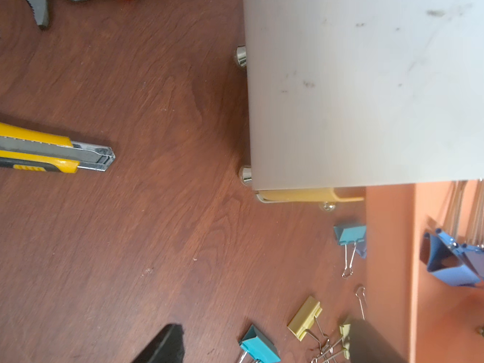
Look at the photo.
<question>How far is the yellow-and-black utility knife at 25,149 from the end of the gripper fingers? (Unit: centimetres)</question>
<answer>The distance separating the yellow-and-black utility knife at 25,149 from the fingertips is 22.1 cm.</answer>
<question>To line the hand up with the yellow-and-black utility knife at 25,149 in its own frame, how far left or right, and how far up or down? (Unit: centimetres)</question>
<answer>In the gripper's frame, pointing the fingers straight at the yellow-and-black utility knife at 25,149 calls for a shift of 18.5 cm to the left and 3.0 cm up.</answer>
